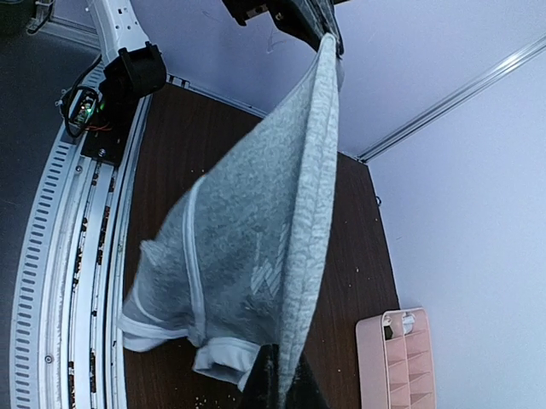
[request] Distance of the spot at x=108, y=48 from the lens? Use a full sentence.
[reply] In this image, the depth of the spot at x=108, y=48 is roughly 0.314 m.
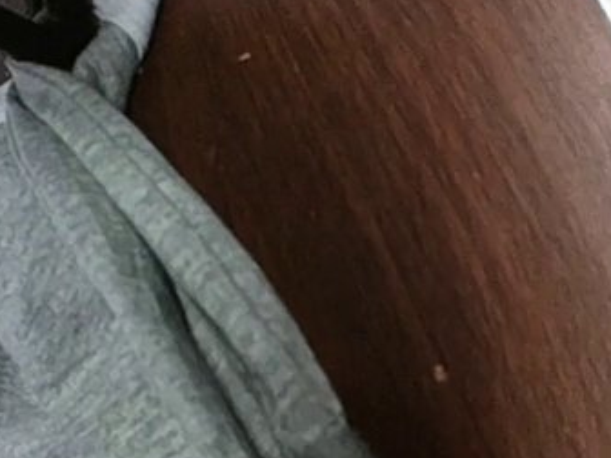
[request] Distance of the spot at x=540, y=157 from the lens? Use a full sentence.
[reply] In this image, the depth of the spot at x=540, y=157 is roughly 0.105 m.
